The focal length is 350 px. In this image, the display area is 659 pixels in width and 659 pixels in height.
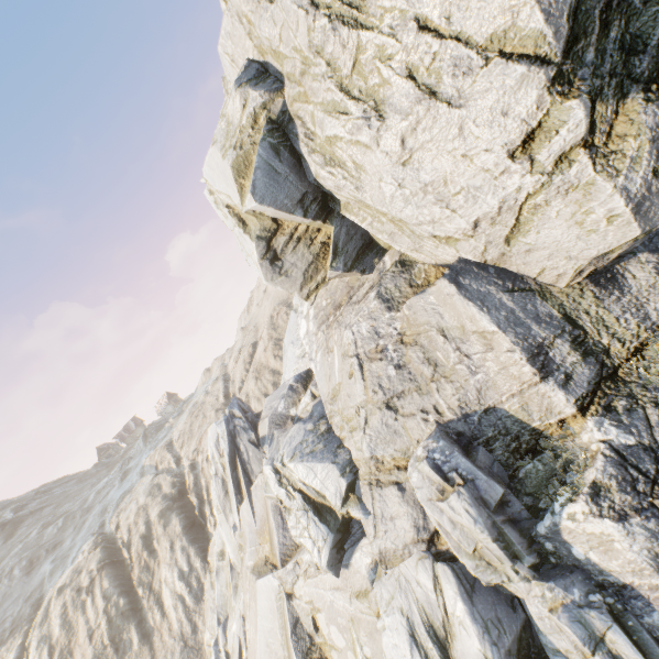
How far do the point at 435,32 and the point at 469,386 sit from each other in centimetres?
932

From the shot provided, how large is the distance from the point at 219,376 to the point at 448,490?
44.0 metres

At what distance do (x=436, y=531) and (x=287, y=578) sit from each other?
862cm

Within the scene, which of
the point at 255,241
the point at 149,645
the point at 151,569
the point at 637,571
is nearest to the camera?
the point at 637,571

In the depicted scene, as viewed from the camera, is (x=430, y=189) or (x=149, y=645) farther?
(x=149, y=645)

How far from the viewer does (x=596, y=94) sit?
718 cm

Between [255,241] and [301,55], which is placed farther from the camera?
[255,241]

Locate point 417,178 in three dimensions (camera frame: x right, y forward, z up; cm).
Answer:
(252, 999, 432)

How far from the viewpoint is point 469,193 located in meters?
9.37

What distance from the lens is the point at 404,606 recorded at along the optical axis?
442 inches

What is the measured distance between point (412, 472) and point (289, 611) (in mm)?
10399

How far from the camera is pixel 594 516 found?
829 cm

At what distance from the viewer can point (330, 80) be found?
10.1 m

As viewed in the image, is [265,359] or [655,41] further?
[265,359]

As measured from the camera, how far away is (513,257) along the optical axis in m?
10.2

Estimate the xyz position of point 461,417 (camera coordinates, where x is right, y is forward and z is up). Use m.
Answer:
(4.20, 11.16, -2.79)

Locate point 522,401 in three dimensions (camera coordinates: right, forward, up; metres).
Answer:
(5.42, 9.85, -2.01)

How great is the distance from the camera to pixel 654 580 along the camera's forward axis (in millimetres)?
7652

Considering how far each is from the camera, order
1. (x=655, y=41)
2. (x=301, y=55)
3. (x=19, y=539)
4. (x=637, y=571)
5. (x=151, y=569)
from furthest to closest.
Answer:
(x=19, y=539), (x=151, y=569), (x=301, y=55), (x=637, y=571), (x=655, y=41)

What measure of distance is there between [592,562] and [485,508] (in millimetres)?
2516

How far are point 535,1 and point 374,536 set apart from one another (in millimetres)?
14995

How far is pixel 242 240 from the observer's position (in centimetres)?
1761

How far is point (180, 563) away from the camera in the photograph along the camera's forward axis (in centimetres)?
2673
